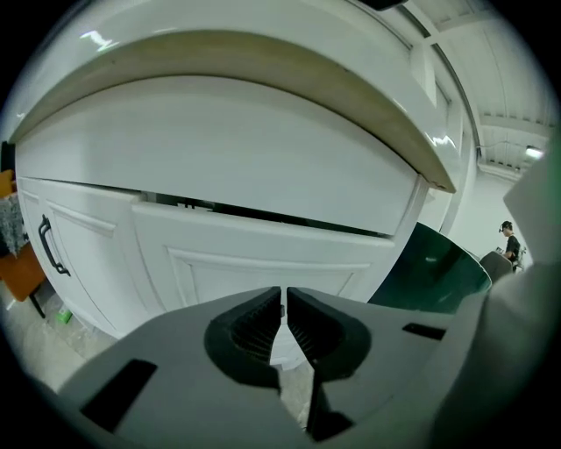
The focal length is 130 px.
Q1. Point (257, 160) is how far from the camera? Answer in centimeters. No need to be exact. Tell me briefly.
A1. Roughly 9 cm.

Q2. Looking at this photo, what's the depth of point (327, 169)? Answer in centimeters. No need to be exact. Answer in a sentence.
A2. Its depth is about 10 cm.

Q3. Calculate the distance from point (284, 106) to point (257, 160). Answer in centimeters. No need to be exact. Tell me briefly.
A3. Close to 4 cm.

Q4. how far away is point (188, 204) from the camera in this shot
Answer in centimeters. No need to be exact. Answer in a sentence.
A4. I'd estimate 11 cm.

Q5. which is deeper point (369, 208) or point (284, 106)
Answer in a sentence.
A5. I think point (369, 208).

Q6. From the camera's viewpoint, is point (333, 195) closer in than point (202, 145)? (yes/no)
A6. No

